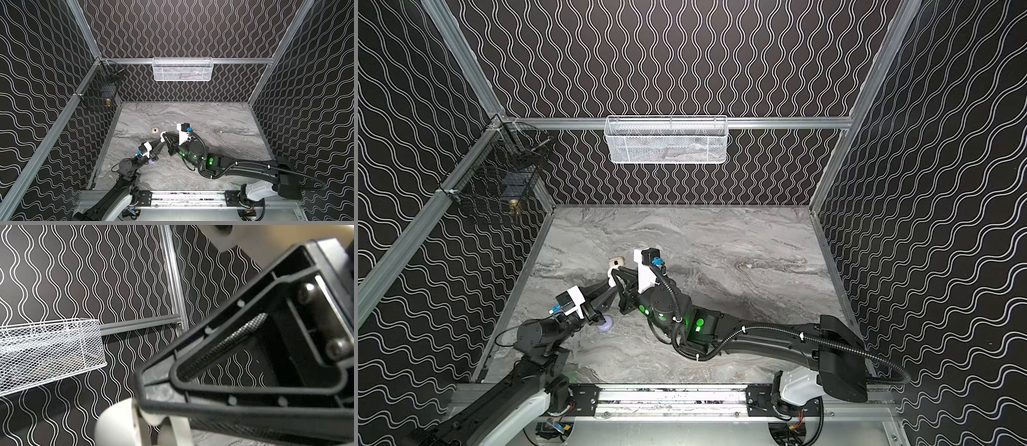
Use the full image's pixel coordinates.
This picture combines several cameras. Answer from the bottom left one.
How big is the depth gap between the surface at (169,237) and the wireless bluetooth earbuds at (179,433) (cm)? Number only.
92.9

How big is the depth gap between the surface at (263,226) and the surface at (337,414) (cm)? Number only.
6.0

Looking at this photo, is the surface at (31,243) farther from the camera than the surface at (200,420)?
yes

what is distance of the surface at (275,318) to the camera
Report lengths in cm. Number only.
10.1

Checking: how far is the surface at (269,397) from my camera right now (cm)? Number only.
7.9

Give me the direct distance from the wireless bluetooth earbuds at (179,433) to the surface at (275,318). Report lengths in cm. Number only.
5.7

